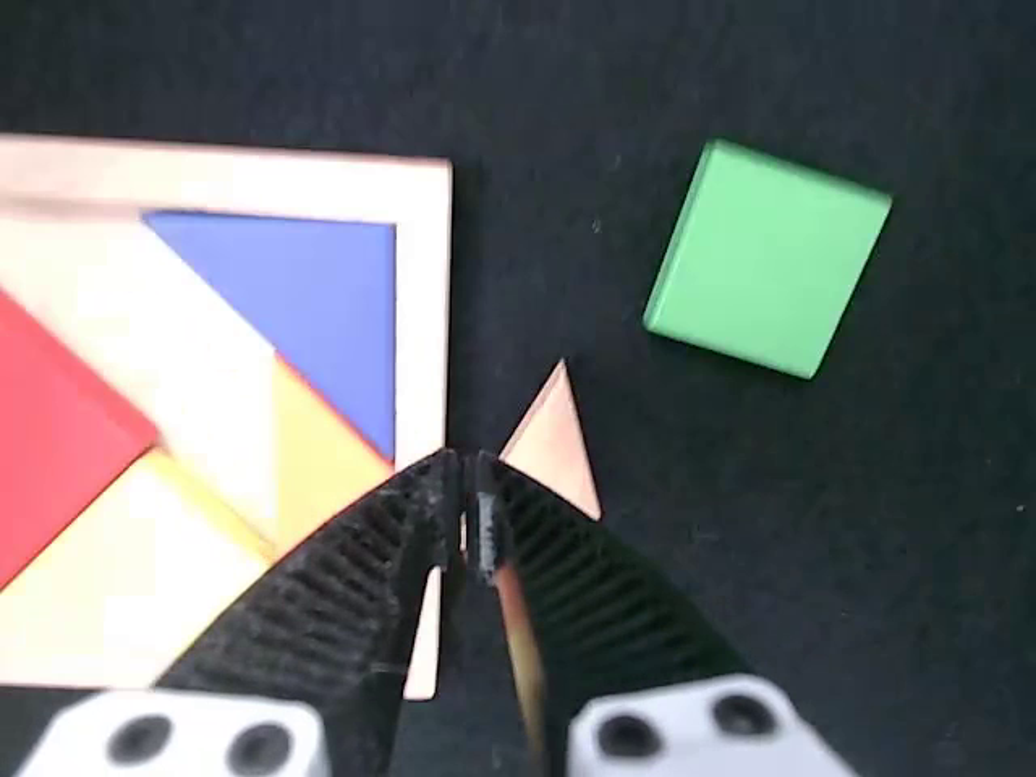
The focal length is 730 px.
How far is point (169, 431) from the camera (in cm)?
15.7
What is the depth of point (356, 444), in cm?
15.6
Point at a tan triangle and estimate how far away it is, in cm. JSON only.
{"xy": [544, 445], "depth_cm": 15.3}
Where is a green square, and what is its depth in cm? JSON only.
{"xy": [774, 235], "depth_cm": 13.9}
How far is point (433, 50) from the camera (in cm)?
13.7
